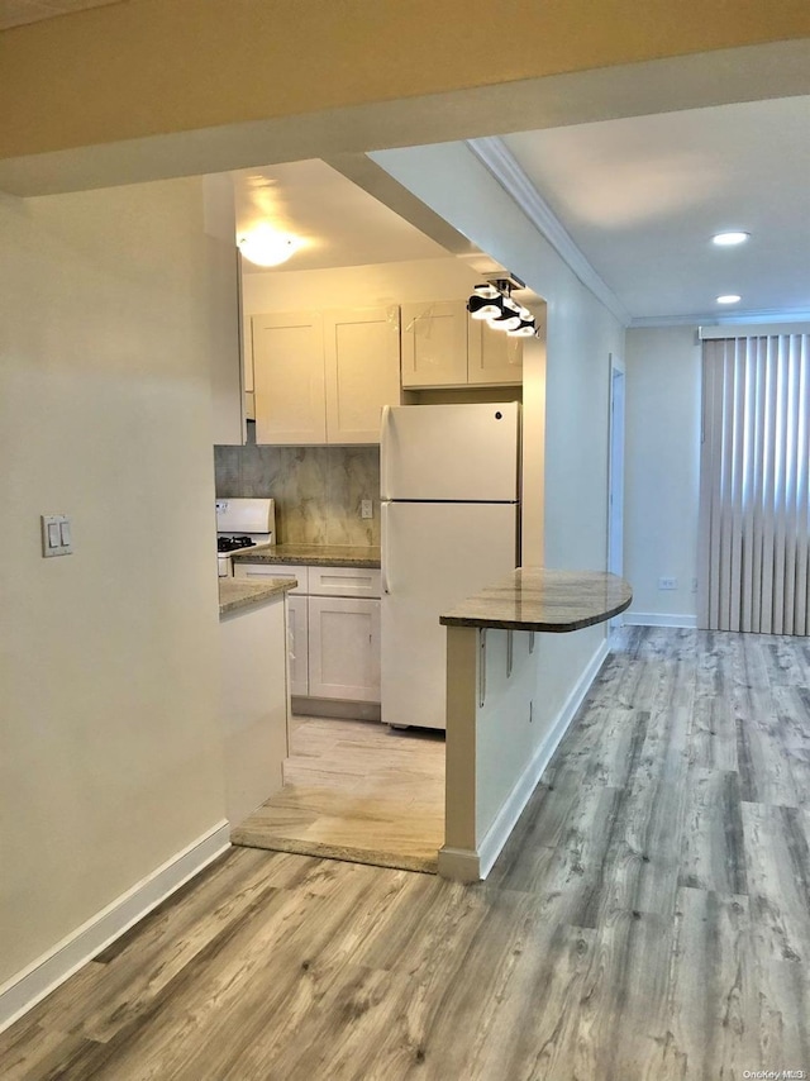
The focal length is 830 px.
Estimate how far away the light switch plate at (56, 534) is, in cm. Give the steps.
Opposite edges: (56, 515), (56, 557)
Actual size ≈ 10.7 cm
Size in pixels = 557 − 515 = 42 px
Depth = focal length × actual size ÷ size in pixels = 830 × 10.7 ÷ 42 = 211.5 cm
